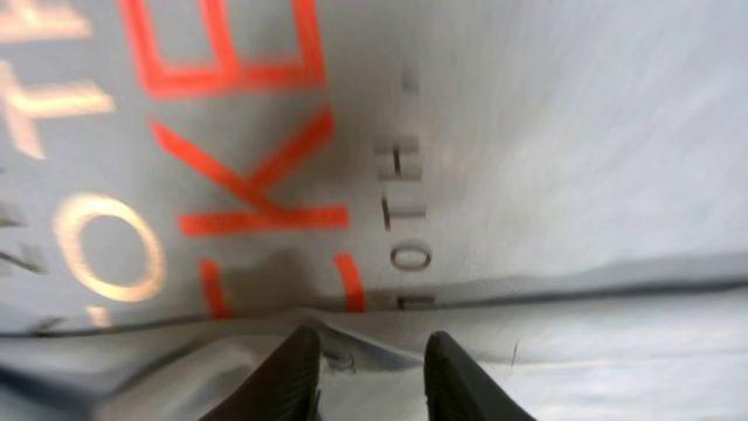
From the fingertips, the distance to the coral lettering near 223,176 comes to 0.07 m.
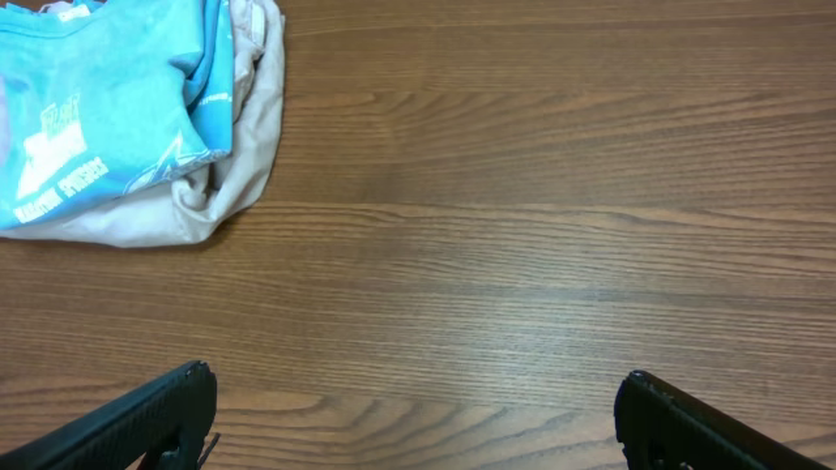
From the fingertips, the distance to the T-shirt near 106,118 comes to 0.33 m.
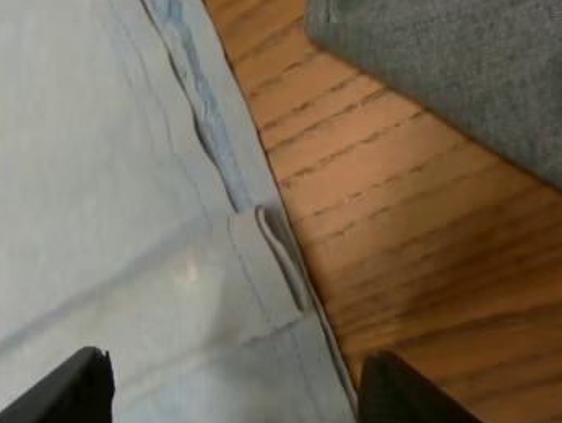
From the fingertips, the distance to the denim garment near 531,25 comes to 0.10 m.
